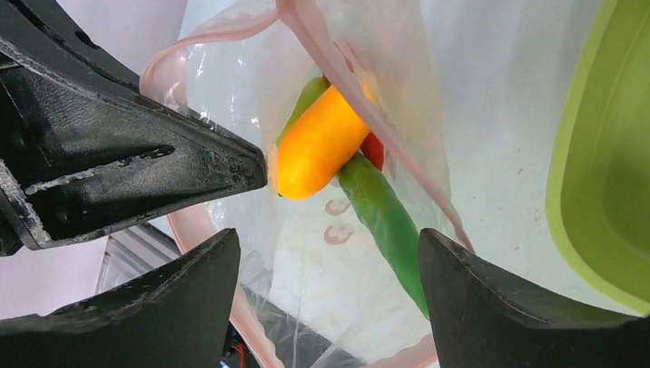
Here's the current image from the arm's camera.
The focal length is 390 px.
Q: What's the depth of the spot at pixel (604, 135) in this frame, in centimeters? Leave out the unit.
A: 27.8
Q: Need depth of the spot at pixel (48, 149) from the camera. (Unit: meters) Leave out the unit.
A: 0.141
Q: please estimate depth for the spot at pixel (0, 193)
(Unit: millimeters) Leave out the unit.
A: 131
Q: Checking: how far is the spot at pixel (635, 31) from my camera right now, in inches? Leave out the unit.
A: 10.3
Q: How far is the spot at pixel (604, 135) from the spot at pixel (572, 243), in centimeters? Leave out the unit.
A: 10.5
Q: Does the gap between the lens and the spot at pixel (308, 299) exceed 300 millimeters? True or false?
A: True
